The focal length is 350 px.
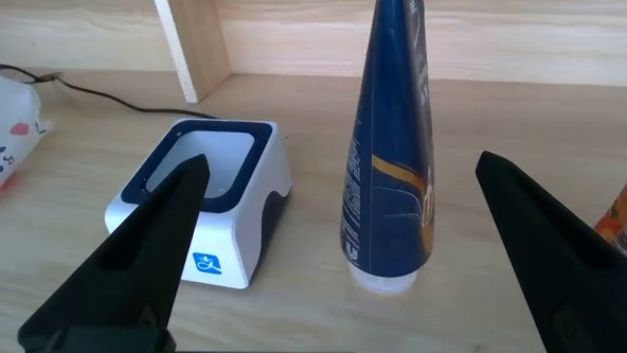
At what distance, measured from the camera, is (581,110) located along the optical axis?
36.6cm

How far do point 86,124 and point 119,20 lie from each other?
190mm

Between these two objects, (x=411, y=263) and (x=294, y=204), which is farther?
(x=294, y=204)

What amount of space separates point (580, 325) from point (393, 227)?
10.4 cm

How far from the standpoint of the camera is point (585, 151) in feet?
1.05

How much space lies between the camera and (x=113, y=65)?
603mm

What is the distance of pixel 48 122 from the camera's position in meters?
0.47

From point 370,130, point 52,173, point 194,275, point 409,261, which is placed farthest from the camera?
point 52,173

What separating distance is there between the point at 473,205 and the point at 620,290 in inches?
8.87

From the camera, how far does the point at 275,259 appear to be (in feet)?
0.85

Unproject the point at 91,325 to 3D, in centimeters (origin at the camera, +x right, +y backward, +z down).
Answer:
(-4.0, -6.2, 2.7)

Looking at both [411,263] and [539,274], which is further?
[411,263]

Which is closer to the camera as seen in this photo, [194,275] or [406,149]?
[406,149]

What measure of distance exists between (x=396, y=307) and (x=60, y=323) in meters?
0.19

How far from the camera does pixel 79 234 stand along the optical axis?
11.81 inches

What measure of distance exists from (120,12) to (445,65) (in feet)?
1.59

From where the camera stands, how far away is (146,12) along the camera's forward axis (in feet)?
1.68

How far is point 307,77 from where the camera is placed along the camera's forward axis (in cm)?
49.6

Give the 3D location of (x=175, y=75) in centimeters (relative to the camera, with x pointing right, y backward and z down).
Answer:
(-22.3, -56.0, -16.2)

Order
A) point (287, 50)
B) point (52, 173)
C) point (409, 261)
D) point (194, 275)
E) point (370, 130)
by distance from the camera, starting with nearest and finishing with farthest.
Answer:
point (370, 130) < point (409, 261) < point (194, 275) < point (52, 173) < point (287, 50)

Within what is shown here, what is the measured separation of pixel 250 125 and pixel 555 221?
229 mm

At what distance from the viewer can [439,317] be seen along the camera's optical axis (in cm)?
21.1

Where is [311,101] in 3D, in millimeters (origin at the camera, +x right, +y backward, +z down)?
(-2, -449, -98)
